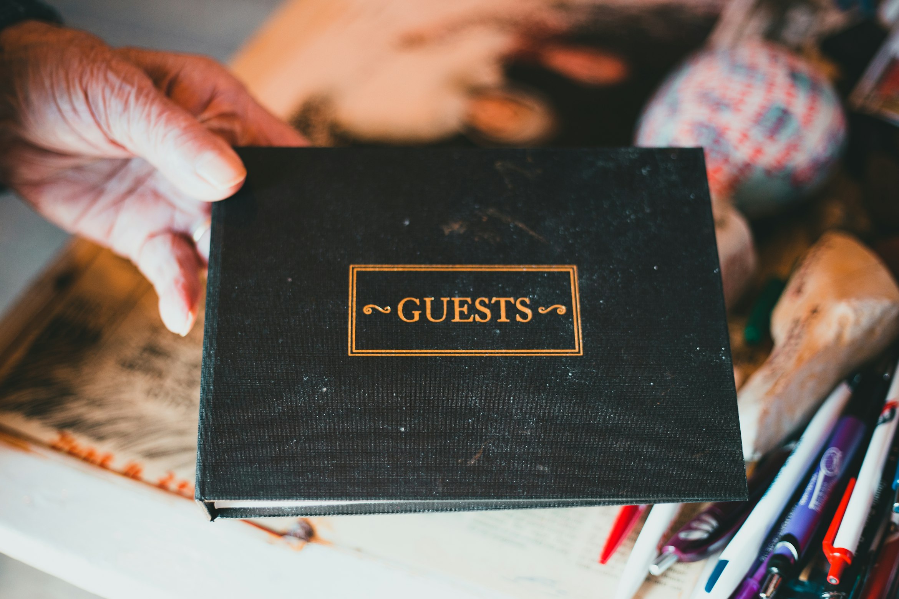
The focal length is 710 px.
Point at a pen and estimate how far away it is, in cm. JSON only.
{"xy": [717, 521], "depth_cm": 32.2}
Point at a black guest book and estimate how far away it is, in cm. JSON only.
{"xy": [466, 332], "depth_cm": 29.7}
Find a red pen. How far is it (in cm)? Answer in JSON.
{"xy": [827, 543], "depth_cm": 29.4}
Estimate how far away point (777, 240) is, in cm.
45.2
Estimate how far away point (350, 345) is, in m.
0.295
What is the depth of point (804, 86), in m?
0.401
